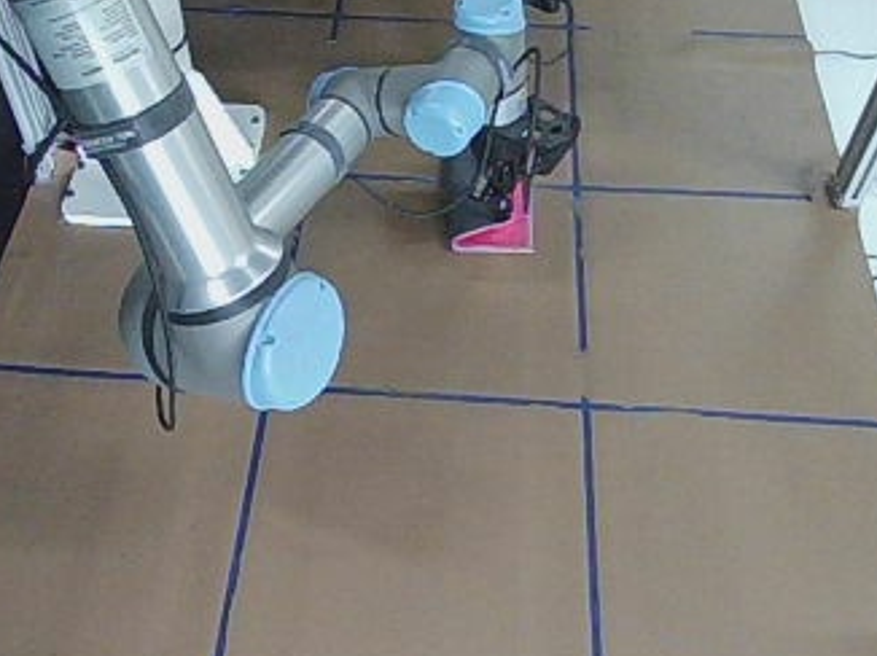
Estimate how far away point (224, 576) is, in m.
1.102
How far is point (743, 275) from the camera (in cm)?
136.3
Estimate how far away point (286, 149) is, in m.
1.040
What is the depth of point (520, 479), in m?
1.174
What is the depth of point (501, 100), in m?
1.148
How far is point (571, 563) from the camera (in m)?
1.113
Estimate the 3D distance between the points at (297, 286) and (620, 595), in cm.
52.6
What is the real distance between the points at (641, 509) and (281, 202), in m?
0.534
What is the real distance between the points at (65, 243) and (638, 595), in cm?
90.8
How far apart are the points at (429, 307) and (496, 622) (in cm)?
45.7
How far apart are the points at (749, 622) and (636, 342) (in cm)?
39.7
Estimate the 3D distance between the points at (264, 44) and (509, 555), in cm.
101.0
